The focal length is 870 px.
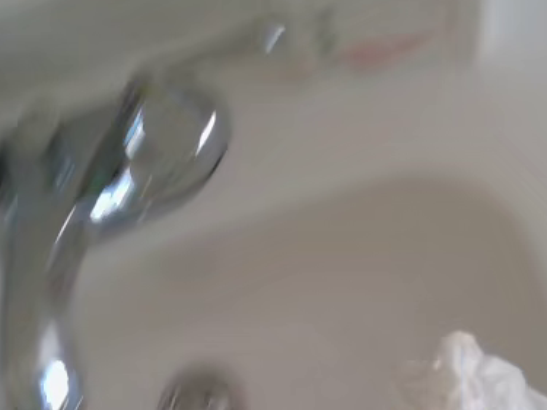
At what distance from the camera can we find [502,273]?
0.517m

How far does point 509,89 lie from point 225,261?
0.212 m

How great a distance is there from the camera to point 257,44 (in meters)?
0.601

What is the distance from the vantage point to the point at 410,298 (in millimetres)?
531

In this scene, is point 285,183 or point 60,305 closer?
point 60,305

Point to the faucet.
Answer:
(70,242)

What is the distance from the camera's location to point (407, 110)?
0.561m

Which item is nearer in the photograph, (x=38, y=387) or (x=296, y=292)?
(x=38, y=387)

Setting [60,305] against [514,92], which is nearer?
[60,305]

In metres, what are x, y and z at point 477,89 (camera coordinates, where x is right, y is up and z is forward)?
(0.130, 0.073, 0.550)

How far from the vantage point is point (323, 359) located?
537mm

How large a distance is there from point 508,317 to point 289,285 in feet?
0.447

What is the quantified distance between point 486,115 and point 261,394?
0.224m

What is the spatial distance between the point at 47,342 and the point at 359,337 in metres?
0.216

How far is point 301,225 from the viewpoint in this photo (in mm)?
562

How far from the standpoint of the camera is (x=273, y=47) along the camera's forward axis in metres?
0.598

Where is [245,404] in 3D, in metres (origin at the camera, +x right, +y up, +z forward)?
(-0.017, -0.124, 0.544)

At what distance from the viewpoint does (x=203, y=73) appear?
1.984 ft
